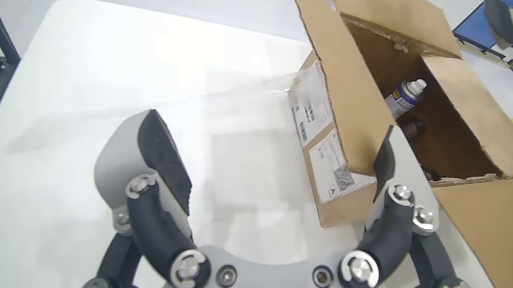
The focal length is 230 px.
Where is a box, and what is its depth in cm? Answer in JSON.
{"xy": [385, 36], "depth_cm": 33.9}
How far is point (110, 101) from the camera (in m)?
0.281
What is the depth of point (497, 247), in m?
0.151
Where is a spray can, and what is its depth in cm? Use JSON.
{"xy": [404, 97], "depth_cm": 38.1}
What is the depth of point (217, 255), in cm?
6.3
